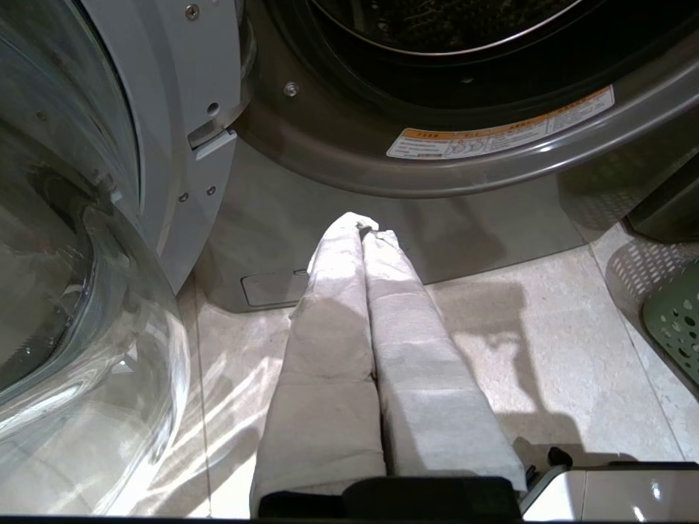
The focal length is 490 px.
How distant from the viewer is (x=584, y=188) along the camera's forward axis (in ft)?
2.110

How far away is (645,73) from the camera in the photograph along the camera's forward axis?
50.9 cm

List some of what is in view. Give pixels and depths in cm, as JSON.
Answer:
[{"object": "warning strip", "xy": [502, 133], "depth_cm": 52.3}]

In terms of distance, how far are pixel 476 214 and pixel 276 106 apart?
1.009 ft

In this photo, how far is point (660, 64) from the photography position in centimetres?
50.3

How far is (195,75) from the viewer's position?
0.841 ft

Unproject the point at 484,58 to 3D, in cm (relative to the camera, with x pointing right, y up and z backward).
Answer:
(14.0, 21.3, -52.5)

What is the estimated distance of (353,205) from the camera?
1.697ft

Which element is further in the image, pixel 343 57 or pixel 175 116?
pixel 343 57

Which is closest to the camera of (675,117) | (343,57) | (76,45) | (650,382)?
(76,45)

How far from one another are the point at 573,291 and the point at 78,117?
783 millimetres

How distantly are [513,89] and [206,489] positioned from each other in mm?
615

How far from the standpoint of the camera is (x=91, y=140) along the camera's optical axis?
0.814ft

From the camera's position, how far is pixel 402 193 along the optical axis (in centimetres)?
52.2

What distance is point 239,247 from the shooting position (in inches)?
22.03

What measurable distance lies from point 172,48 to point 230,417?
0.564 metres

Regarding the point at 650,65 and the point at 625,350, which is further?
the point at 625,350

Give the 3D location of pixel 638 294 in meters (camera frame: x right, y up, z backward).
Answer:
(0.463, -0.053, -0.816)
